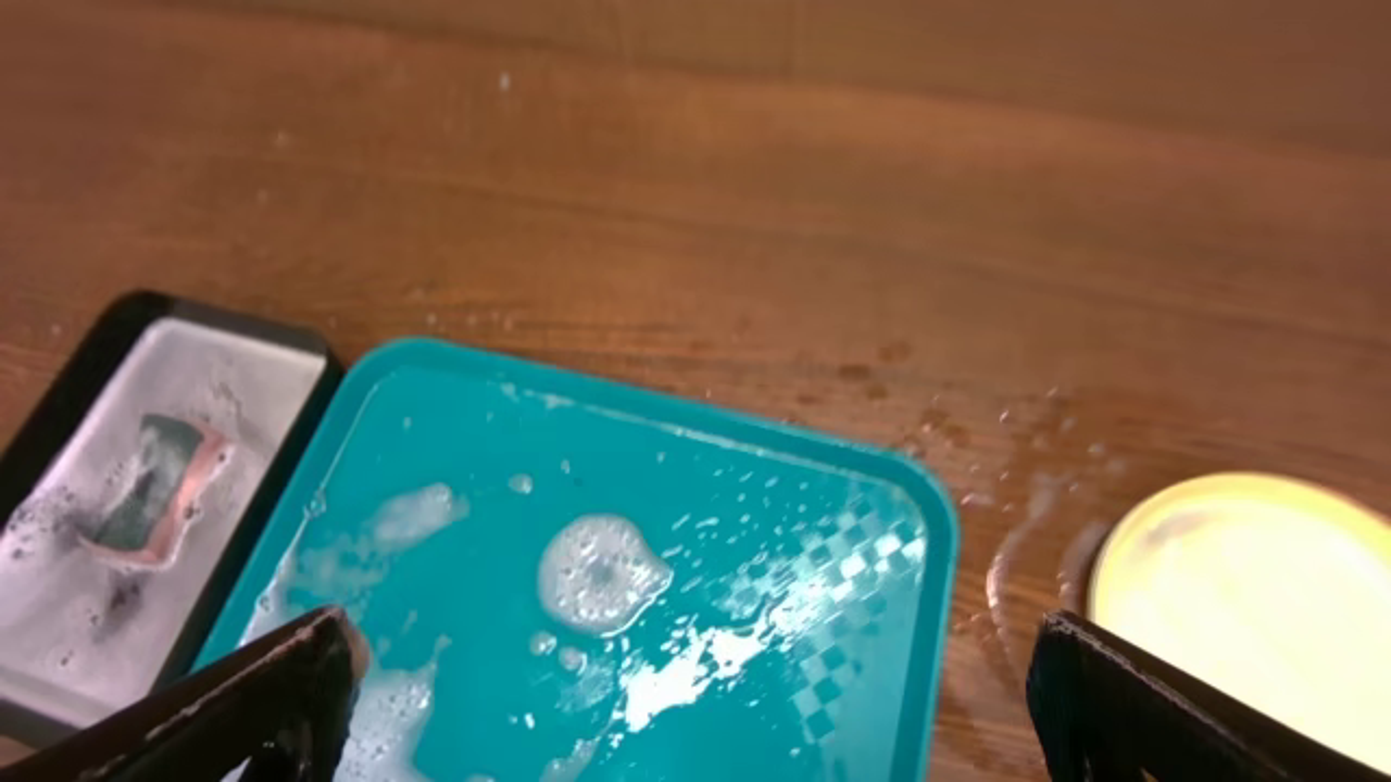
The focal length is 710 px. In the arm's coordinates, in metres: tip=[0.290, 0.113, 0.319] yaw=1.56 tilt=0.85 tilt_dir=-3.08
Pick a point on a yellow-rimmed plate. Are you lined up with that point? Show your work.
Yellow-rimmed plate: at (1272, 598)
Going straight down, the gripper lands at: (736, 686)
Gap right in the image ≈ 0.293 m
Gap up in the image ≈ 0.045 m
Image right, in the arm's axes = (cos(yaw), sin(yaw)) = (cos(1.56), sin(1.56)) = (0.011, 1.000)
Image up, in the arm's axes = (-sin(yaw), cos(yaw)) = (-1.000, 0.011)
Move = gap right × image right + gap up × image up = 0.293 × (0.011, 1.000) + 0.045 × (-1.000, 0.011) = (-0.042, 0.293) m
New position = tip + move = (0.290, 0.113) + (-0.042, 0.293) = (0.248, 0.406) m
Distance to move = √((-0.042)² + 0.293²) = 0.296 m
Lined up (within 0.02 m)? 0.296 ≥ 0.02, so no
